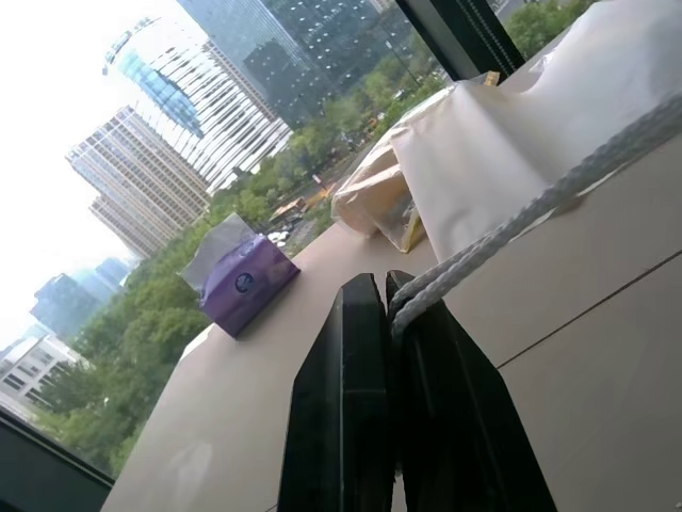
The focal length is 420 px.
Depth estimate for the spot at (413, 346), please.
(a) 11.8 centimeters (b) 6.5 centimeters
(b)
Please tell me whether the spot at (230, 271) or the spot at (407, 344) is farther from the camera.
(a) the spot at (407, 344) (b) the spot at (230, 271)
(b)
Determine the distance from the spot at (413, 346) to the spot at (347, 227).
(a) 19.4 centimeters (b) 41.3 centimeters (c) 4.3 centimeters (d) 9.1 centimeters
(b)
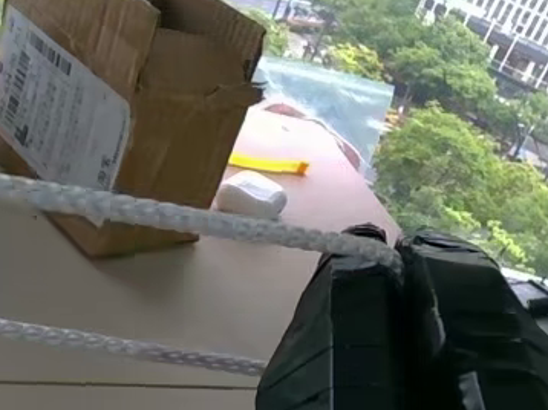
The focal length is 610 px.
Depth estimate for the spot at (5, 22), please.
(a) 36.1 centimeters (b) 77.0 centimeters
(a)
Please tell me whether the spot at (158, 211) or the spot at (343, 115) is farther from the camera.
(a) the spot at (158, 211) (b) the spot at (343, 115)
(b)
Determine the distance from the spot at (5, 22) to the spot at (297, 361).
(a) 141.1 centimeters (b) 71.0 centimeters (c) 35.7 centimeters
(c)
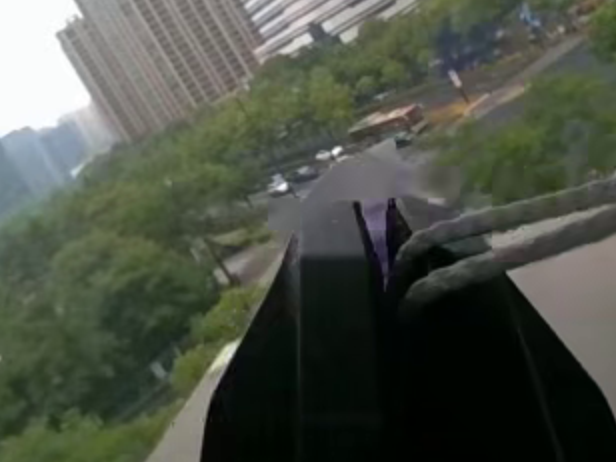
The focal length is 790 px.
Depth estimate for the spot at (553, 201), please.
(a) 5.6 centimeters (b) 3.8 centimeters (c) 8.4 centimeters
(c)
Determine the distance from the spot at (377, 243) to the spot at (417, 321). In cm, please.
1.3 centimeters.
